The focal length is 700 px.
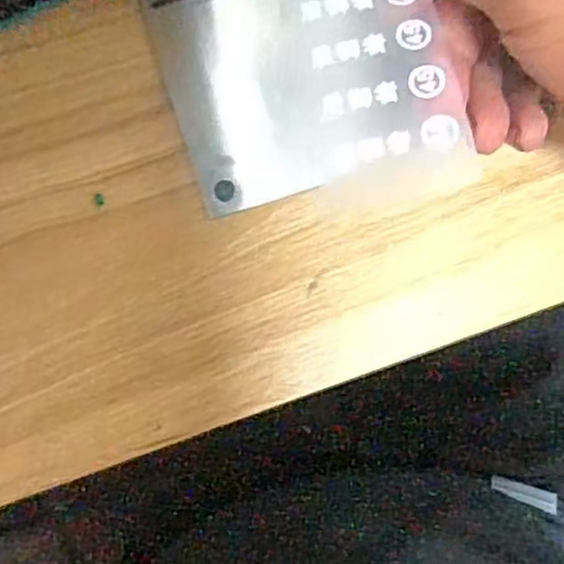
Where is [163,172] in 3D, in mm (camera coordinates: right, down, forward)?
(-41, -37, 236)

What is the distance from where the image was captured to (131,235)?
0.774ft

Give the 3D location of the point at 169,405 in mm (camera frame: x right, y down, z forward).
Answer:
(-39, 43, 239)

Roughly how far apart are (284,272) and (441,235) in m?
0.057

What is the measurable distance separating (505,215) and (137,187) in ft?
0.425

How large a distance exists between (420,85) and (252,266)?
0.079 meters

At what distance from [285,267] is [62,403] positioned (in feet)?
0.290

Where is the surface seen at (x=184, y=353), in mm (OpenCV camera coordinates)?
(-34, 25, 238)

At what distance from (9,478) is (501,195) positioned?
196 millimetres

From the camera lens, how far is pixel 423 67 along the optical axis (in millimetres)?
210

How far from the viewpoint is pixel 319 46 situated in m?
0.215

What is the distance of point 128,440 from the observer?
23.7 centimetres

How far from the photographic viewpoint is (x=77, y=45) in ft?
0.762

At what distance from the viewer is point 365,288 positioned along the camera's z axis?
24.6 cm

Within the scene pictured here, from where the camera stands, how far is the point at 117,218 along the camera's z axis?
235 millimetres

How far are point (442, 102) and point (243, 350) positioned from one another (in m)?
0.102

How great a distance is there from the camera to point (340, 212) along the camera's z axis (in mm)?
245

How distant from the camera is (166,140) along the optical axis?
0.775 ft
